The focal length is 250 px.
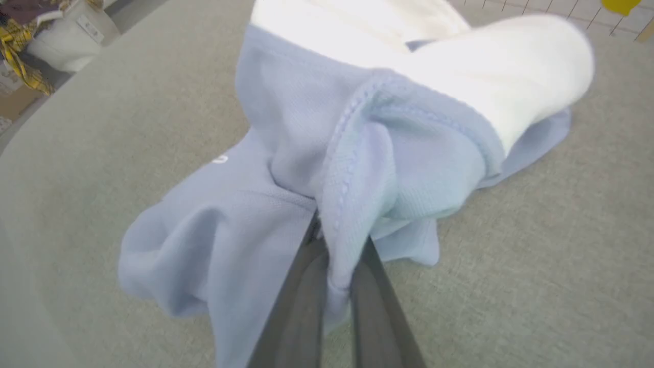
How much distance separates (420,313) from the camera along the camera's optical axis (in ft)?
0.440

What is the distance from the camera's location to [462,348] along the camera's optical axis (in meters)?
0.124

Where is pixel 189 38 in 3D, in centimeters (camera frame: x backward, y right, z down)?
(-32.2, -17.9, -18.7)

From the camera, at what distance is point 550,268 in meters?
0.131

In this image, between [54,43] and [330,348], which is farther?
[54,43]

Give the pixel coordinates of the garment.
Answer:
(286, 127)

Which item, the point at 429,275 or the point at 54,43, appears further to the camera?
the point at 54,43

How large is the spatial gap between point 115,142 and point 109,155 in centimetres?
1.6

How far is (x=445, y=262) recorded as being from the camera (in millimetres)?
143

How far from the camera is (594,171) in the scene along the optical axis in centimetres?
15.1

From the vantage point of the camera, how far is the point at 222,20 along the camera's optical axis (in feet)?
1.082

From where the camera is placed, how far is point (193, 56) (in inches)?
11.61

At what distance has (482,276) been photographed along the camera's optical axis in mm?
136

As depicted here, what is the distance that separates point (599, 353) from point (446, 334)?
7.1cm

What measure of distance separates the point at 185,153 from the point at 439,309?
0.226 metres

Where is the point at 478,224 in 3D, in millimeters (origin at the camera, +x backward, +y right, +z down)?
(-149, 91, 25)

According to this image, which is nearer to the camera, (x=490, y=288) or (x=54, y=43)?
(x=490, y=288)
